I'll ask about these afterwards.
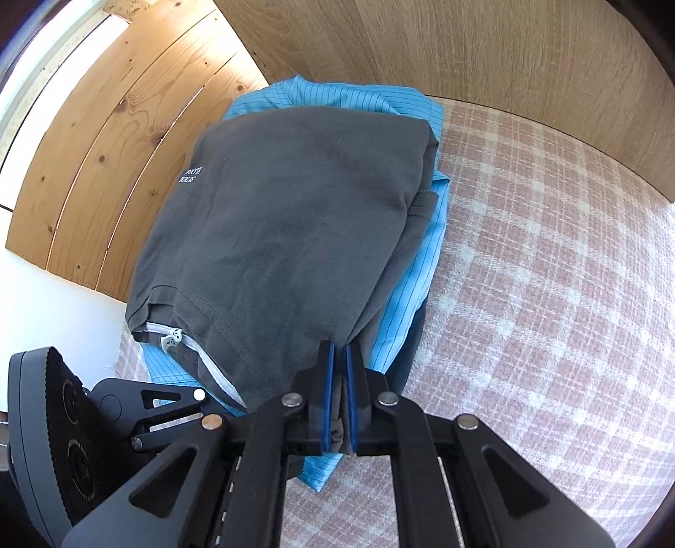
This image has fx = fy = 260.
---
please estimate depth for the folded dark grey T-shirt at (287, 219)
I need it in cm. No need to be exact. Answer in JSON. {"value_cm": 15}
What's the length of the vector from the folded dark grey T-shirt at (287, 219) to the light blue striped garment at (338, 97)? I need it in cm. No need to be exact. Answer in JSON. {"value_cm": 12}
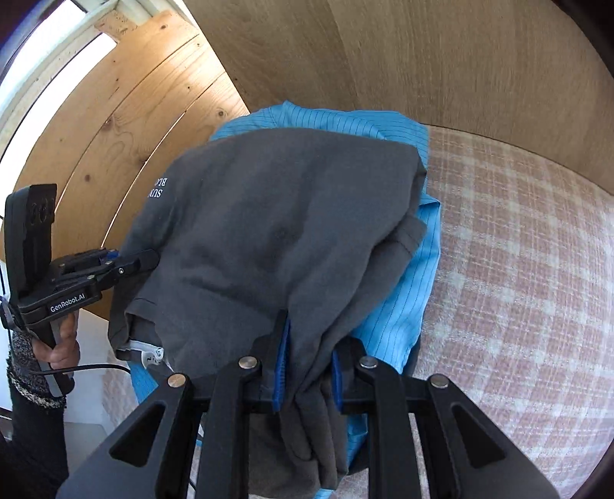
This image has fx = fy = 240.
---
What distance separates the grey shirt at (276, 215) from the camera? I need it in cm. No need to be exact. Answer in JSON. {"value_cm": 13}
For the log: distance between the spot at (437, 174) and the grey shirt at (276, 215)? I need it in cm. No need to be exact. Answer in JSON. {"value_cm": 18}
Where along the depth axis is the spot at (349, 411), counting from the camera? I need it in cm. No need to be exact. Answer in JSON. {"value_cm": 7}
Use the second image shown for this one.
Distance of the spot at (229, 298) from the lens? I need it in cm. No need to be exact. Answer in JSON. {"value_cm": 13}
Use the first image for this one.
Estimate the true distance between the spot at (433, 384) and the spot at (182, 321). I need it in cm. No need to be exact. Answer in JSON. {"value_cm": 19}
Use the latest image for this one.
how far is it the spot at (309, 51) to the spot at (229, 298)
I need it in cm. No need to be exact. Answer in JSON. {"value_cm": 26}
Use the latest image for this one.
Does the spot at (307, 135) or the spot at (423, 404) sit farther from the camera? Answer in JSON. {"value": "spot at (307, 135)"}
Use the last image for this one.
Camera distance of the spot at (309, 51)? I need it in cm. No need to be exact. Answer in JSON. {"value_cm": 19}
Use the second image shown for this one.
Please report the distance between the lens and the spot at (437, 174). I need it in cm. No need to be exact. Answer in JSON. {"value_cm": 21}
